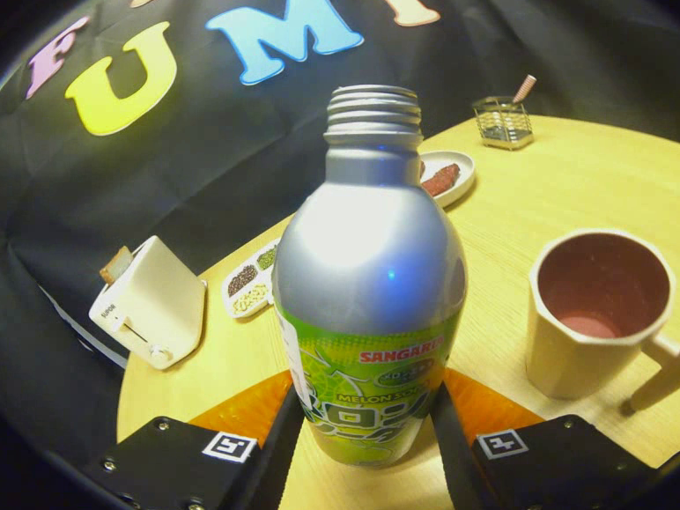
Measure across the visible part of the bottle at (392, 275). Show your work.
Physical size ≈ 5.7 cm
Edges: (274, 275), (465, 275)
Size in pixels = 465 - 274 = 191 px
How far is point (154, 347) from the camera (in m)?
0.29
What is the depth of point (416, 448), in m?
0.16
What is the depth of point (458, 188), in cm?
36.2
